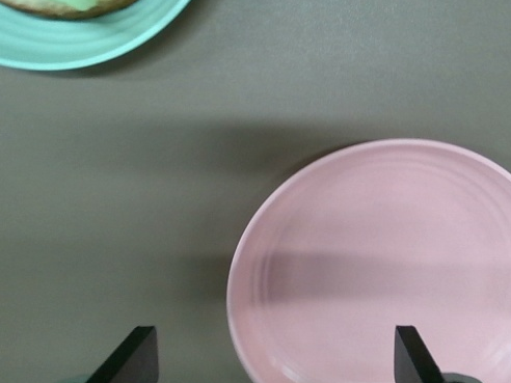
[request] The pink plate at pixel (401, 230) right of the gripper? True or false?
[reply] true
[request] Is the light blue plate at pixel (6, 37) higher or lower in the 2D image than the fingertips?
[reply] higher
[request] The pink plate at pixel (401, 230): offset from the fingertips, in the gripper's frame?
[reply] 3 inches right / 1 inch up / 3 inches forward
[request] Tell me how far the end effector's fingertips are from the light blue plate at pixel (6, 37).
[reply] 8 inches
